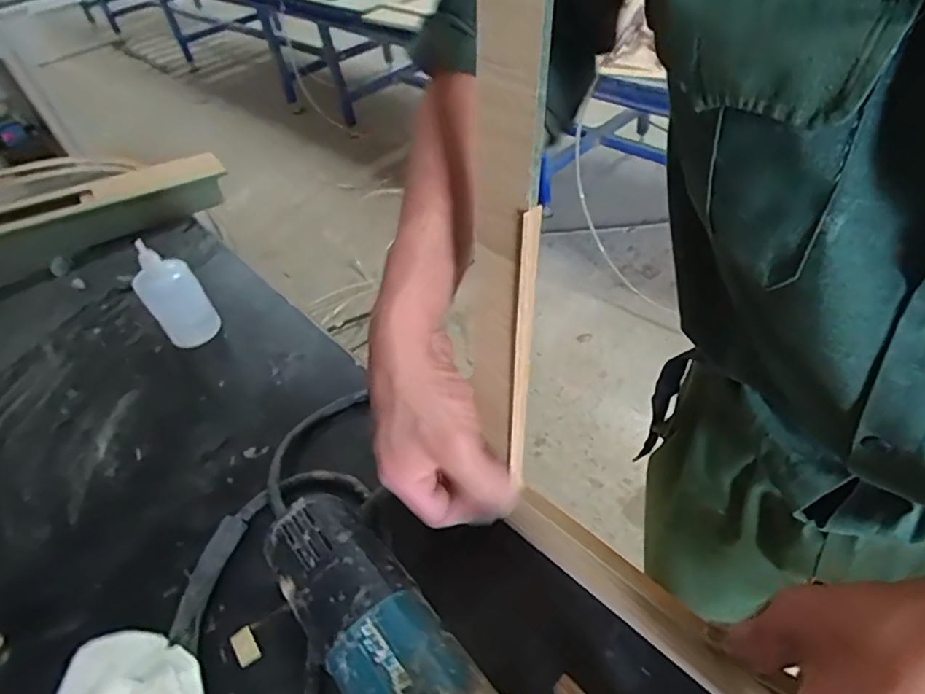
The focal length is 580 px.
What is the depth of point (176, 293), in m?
0.55
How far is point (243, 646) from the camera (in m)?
0.38
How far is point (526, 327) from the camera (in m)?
0.34
